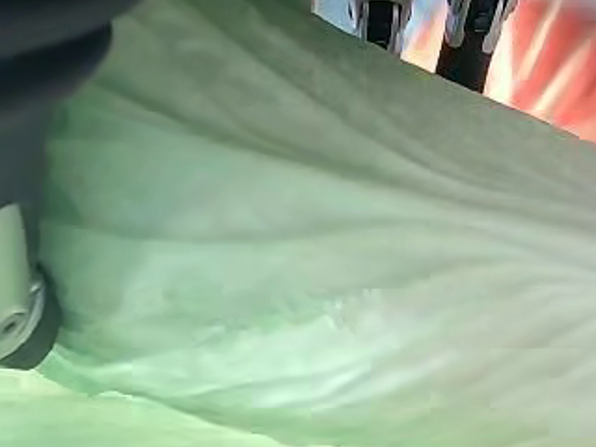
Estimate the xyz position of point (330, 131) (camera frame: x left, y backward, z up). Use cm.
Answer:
(-0.5, -9.8, 1.5)

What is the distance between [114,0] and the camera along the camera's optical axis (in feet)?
0.204

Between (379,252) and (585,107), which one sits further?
(585,107)

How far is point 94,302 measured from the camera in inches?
3.81

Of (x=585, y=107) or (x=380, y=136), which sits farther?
(x=585, y=107)

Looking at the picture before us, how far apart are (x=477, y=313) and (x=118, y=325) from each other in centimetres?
6.3

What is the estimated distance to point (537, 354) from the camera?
0.367 ft

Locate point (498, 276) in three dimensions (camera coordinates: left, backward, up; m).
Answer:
(-0.037, -0.108, -0.010)

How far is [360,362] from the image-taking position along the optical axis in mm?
102

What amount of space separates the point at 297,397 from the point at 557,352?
0.172 ft

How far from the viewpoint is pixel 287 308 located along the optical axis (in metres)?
0.099

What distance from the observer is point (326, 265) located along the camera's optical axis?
9.8 cm

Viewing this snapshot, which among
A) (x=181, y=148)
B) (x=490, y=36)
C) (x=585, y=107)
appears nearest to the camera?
(x=181, y=148)

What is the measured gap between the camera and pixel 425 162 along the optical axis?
10.4 cm

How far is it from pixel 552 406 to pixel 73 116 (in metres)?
0.103

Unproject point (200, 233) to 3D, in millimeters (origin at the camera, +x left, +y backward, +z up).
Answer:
(15, -95, -2)

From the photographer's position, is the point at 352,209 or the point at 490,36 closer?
the point at 352,209

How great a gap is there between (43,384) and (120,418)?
14 mm

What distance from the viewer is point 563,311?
113mm

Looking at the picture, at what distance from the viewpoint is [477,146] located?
0.362 feet

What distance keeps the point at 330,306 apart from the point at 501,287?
0.034 m

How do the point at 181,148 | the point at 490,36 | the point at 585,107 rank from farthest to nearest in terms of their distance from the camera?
the point at 585,107 → the point at 490,36 → the point at 181,148
